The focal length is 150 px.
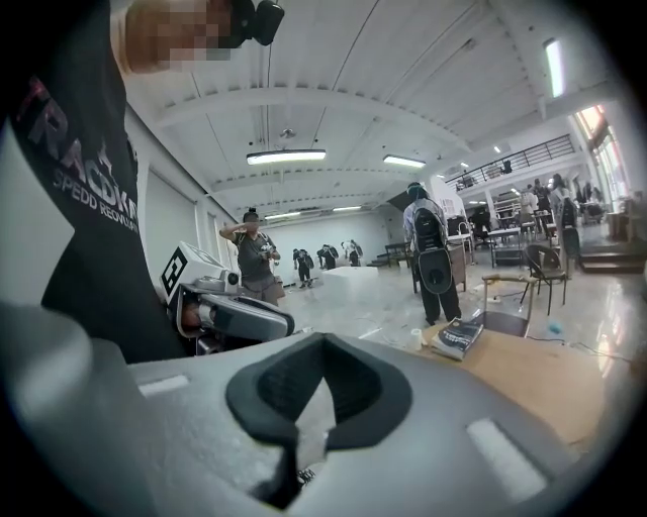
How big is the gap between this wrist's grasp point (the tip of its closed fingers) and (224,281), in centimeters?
15.0

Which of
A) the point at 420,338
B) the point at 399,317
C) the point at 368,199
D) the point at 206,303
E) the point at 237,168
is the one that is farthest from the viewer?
the point at 368,199

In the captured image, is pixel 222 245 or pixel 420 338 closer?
pixel 420 338

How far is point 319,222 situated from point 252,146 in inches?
123.25

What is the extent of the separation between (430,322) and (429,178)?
163.05 inches

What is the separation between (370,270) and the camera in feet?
9.603

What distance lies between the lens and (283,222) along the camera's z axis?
4.829 m

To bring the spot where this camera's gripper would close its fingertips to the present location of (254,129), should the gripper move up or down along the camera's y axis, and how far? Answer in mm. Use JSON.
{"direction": "up", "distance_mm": 1833}

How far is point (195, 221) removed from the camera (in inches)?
96.40

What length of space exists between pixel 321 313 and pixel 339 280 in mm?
746

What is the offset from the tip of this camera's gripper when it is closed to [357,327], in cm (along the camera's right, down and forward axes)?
(45.0, 90.5, 182.9)

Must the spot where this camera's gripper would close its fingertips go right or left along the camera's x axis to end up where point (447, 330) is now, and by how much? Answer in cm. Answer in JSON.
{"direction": "right", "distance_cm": 66.0}

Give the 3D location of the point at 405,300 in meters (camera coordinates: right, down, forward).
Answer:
(1.383, 0.737, 2.366)

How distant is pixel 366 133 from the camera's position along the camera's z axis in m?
2.155

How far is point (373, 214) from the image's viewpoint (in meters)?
4.991

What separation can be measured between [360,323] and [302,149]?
269.0 centimetres

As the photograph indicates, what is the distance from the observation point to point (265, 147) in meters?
2.089

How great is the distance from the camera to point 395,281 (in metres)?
3.580

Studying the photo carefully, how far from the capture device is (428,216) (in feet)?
4.486

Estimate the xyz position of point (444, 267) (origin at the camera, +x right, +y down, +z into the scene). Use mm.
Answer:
(1250, 103, 1353)

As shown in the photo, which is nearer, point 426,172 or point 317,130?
point 317,130

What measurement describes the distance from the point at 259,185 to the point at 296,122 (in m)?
1.637

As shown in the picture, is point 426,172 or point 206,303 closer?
point 206,303

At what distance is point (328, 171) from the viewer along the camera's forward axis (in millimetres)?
3305

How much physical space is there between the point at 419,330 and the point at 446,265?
3.415 feet

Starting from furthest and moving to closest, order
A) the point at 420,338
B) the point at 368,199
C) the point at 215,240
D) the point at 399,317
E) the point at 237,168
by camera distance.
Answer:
the point at 368,199, the point at 215,240, the point at 237,168, the point at 399,317, the point at 420,338

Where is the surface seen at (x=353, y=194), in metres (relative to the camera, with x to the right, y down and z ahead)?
(0.967, -2.125, 4.878)
